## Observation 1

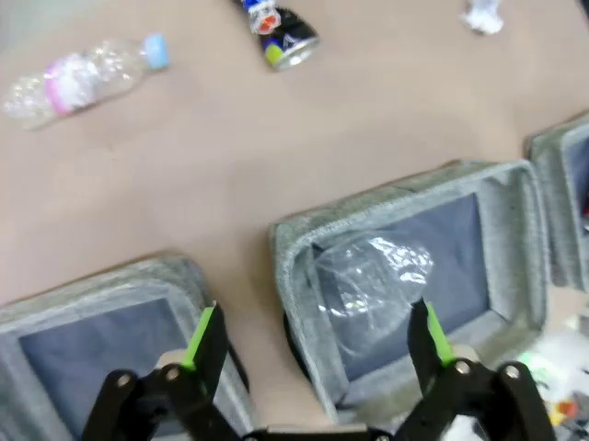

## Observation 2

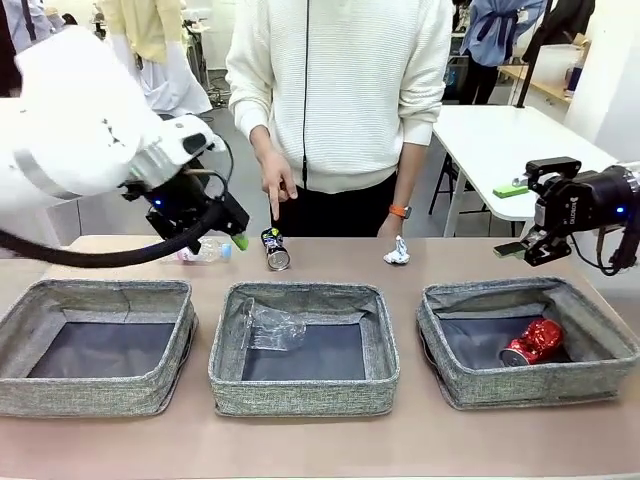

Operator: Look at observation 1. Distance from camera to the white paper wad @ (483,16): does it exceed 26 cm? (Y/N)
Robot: Y
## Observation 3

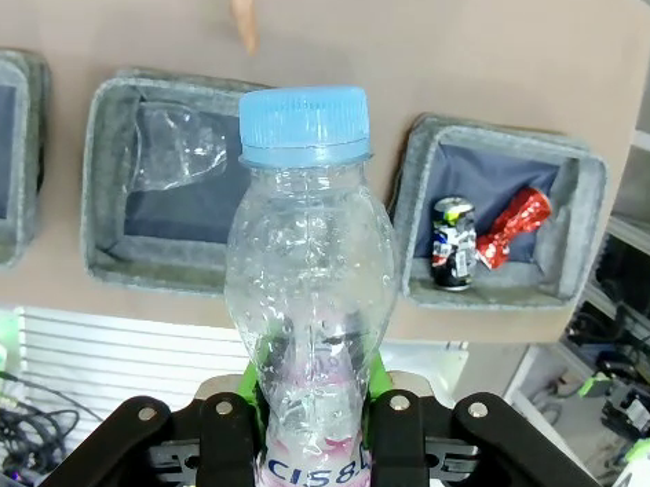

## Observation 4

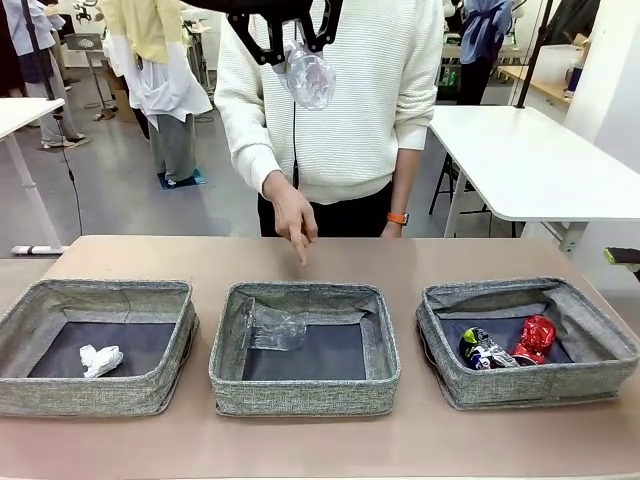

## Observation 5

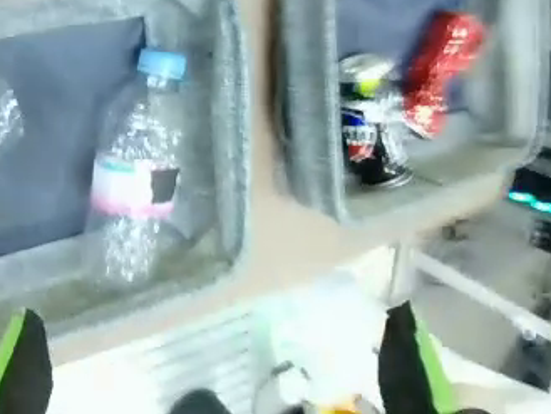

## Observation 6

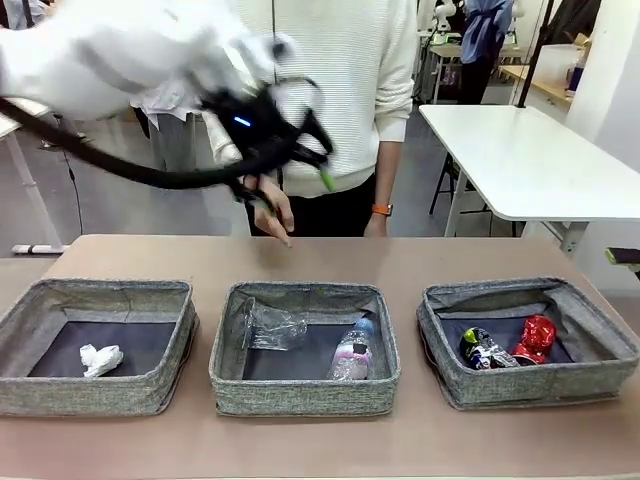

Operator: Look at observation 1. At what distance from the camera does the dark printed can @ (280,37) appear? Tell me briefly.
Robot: I'd estimate 26.0 cm.
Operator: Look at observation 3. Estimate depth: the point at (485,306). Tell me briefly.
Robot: I'd say 63.1 cm.
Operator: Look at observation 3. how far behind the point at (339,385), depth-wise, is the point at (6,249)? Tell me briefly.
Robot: 38.1 cm.
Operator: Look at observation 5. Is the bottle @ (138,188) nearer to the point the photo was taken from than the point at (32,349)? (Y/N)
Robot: N
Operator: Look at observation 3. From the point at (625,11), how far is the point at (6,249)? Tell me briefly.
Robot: roughly 92.1 cm
